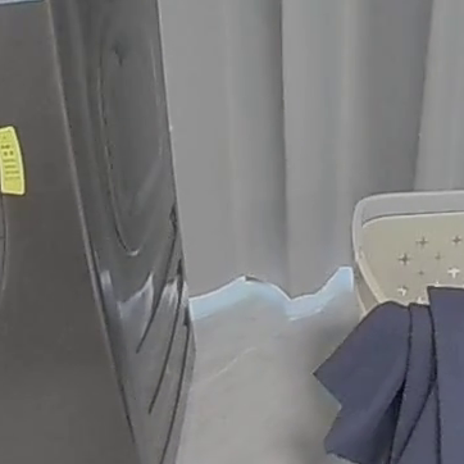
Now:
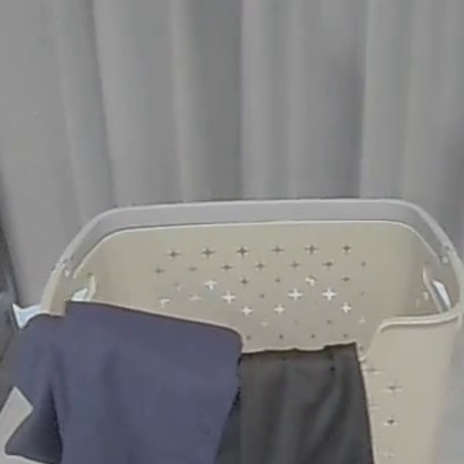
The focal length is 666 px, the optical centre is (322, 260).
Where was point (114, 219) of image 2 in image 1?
[371, 207]
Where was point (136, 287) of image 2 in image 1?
[391, 275]
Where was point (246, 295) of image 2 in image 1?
out of view
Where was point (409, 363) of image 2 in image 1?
out of view
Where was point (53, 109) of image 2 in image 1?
[215, 98]
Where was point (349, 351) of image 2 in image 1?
out of view
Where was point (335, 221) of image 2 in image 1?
out of view
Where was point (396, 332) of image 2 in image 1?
out of view
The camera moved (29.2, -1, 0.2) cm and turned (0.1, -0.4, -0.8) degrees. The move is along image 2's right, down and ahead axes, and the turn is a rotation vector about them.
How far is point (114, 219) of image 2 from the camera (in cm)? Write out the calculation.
In image 1: (371, 207)
Lens distortion: too large to triangulate
Depth by eye ≈ 72.7 cm
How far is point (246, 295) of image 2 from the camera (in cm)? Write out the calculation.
In image 1: out of view, so can't triangulate
Depth by eye ≈ 79.2 cm
